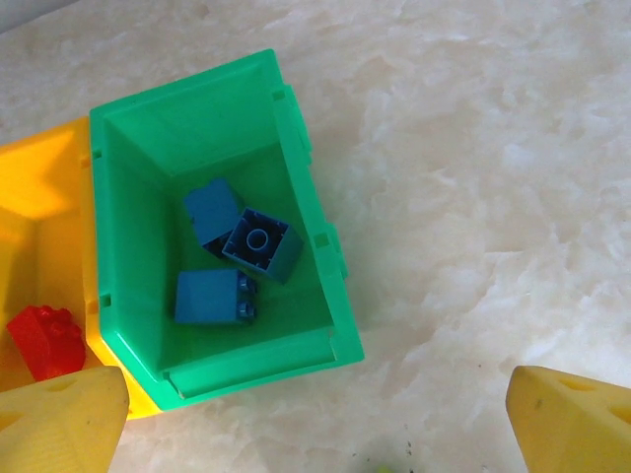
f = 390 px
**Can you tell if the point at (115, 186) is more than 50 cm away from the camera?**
no

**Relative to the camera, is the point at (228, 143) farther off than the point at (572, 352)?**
yes

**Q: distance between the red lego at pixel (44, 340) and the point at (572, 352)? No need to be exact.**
About 32 cm, straight-line.

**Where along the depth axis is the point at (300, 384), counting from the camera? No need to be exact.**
The point at (300, 384) sits about 24 cm away.

